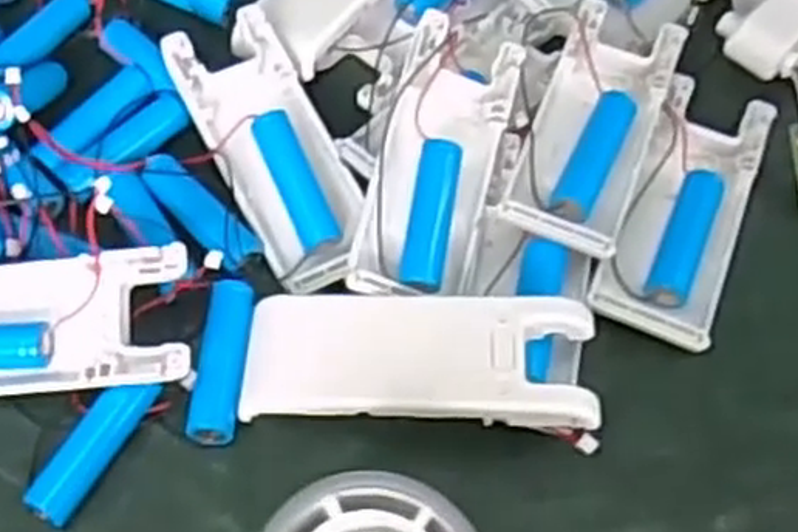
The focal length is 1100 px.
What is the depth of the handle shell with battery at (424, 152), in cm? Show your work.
Edges: (442, 12), (368, 293)
Physical span ≈ 9.6 cm
Span in the image = sqrt((442 - 368)^2 + (293 - 12)^2) = 291 px
Distance = focal length * physical span / span in the image = 1100 * 9.6 / 291 = 36.3 cm
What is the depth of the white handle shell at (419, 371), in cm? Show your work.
Edges: (240, 394), (600, 403)
Physical span ≈ 10.8 cm
Span in the image = sqrt((600 - 240)^2 + (403 - 394)^2) = 360 px
Distance = focal length * physical span / span in the image = 1100 * 10.8 / 360 = 33.0 cm
